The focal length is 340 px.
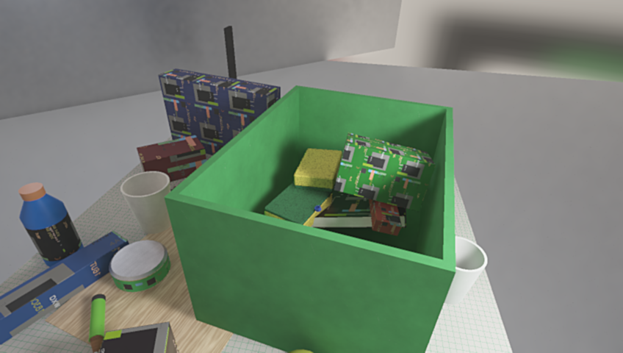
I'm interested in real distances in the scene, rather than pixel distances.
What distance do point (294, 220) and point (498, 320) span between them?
336 mm

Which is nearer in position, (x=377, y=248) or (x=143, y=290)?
(x=377, y=248)

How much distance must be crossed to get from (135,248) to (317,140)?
0.394 meters

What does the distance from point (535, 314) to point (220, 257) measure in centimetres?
165.9

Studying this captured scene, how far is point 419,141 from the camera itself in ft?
2.148

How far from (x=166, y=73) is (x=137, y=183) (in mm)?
322

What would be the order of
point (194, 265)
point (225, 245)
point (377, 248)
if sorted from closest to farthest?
point (377, 248)
point (225, 245)
point (194, 265)

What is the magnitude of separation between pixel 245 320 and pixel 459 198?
0.537 meters

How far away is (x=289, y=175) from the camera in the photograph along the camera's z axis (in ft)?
2.387

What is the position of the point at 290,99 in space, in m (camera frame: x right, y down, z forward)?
(-0.039, -0.145, 0.646)

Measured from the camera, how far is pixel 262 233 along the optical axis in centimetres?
35.0

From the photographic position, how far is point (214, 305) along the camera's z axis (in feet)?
1.490

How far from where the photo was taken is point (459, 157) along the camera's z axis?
8.790 feet

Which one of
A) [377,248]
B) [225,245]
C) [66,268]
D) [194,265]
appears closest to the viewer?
[377,248]

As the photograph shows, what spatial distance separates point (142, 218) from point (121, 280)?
0.129 m

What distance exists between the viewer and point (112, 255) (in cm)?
55.3

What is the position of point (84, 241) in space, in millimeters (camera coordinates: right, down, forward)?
(-408, 117, 618)

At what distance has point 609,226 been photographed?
2.036 m

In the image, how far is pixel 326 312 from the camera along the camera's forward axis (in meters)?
0.384

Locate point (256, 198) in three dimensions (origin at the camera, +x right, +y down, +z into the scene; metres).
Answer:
(-0.095, 0.038, 0.584)

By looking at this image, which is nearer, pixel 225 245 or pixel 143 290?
pixel 225 245

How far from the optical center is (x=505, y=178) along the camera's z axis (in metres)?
2.449
